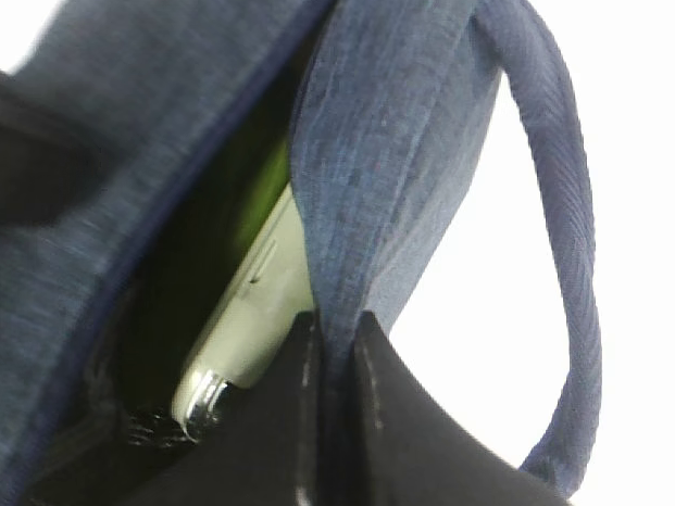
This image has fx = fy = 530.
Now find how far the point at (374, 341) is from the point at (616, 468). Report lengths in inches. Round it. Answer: 10 in
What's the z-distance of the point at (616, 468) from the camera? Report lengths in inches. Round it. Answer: 12 in
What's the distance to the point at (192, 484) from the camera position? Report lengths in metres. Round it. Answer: 0.06 m
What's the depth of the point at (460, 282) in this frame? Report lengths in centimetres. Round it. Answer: 31 cm
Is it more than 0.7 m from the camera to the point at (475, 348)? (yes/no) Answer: no
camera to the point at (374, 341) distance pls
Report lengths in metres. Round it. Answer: 0.10 m
